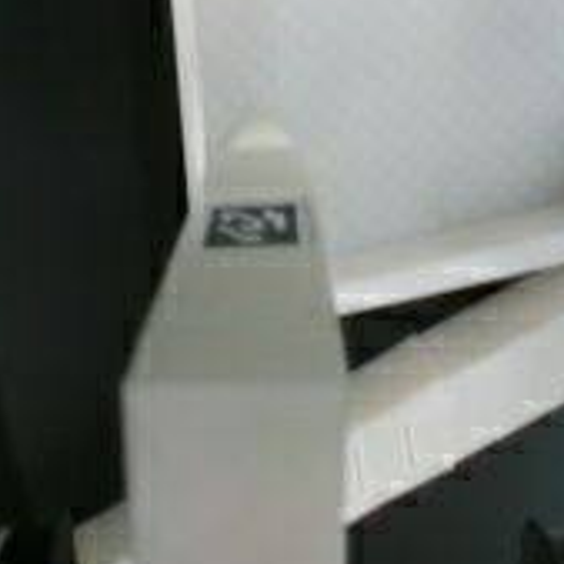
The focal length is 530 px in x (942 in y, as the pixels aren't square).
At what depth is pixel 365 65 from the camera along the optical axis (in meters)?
0.21

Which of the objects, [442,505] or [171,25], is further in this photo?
[442,505]

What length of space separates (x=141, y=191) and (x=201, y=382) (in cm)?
14.5

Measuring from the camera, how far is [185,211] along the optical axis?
0.694 ft

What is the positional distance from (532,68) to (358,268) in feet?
0.28

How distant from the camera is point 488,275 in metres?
0.20

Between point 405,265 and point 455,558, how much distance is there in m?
0.09

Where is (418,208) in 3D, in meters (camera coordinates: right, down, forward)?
(0.057, -0.017, 0.221)

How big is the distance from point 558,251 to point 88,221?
0.18 meters

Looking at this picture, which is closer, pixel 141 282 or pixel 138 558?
pixel 138 558

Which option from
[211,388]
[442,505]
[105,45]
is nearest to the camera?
[211,388]

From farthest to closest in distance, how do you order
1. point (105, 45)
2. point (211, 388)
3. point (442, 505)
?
point (442, 505), point (105, 45), point (211, 388)

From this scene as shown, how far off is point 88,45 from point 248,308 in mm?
141

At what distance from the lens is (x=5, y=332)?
0.685ft

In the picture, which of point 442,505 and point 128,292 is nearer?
point 128,292

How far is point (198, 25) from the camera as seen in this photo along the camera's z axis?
7.90 inches

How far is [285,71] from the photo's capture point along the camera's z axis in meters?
0.21

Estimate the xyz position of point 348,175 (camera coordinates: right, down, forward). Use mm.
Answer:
(27, -24, 215)

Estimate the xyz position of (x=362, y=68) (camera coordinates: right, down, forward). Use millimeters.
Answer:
(32, -48, 210)

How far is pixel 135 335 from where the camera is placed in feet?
0.71

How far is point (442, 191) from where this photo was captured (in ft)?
0.72

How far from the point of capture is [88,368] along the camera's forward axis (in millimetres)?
215

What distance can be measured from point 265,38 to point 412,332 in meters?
0.09
